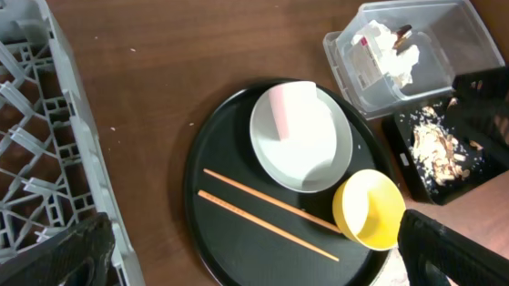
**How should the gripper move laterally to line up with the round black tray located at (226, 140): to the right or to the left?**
left

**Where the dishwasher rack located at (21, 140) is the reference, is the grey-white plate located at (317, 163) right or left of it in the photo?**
right

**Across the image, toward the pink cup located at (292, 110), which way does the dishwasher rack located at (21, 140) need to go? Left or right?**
right

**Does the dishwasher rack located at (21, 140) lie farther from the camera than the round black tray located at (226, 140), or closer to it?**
closer

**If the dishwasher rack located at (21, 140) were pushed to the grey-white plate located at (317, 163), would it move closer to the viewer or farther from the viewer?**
farther

